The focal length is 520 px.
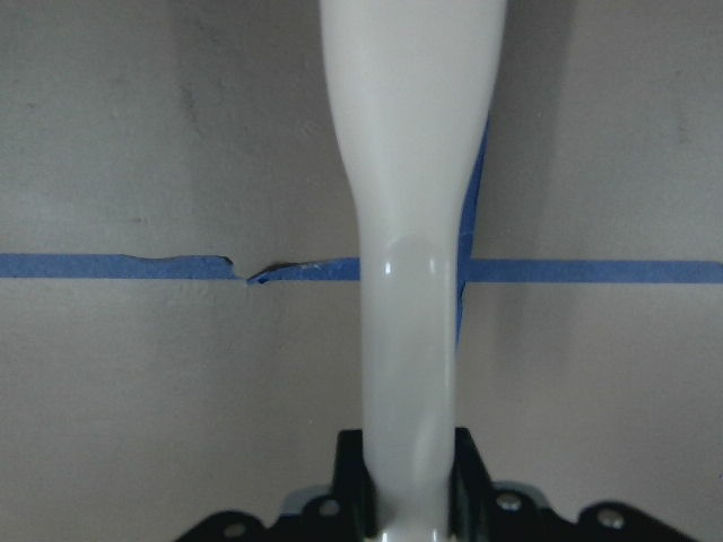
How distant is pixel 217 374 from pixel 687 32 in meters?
0.207

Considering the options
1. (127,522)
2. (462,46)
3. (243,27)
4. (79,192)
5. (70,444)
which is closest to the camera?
(462,46)

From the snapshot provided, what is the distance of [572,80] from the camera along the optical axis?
0.549 feet

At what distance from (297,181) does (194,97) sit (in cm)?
4.2

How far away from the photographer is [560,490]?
0.855 ft

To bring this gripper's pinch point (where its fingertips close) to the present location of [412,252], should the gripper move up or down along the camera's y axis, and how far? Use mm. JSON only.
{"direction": "up", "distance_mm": 63}

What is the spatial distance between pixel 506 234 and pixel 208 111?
11.2 cm

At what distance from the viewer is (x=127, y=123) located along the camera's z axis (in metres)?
0.169

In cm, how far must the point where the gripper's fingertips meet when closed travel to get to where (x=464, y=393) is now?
7.5

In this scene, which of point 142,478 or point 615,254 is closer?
point 615,254

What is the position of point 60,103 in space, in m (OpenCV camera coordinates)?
(-0.096, -0.054, 0.165)

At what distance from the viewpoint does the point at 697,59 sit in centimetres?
16.5

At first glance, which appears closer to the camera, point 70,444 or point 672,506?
point 70,444

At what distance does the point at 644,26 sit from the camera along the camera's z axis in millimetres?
160

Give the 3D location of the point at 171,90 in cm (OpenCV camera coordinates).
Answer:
(-6.0, -5.7, 16.5)

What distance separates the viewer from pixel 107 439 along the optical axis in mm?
234

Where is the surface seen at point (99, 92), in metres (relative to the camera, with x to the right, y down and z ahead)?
(-0.082, -0.057, 0.164)

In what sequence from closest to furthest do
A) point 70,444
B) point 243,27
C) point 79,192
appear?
point 243,27, point 79,192, point 70,444

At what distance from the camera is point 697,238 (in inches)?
7.72

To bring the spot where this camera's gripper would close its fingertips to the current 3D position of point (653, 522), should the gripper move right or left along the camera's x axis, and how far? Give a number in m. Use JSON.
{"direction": "right", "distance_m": 0.046}

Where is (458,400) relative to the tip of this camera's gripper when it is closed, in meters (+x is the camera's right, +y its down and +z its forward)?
(0.030, -0.002, 0.070)

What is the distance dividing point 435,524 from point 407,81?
0.112 metres

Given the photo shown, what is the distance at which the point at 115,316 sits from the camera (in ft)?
0.667

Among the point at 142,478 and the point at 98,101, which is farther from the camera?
the point at 142,478

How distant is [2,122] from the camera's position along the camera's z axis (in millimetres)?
167

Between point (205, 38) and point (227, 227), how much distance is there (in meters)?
0.062

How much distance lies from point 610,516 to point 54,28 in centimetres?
19.3
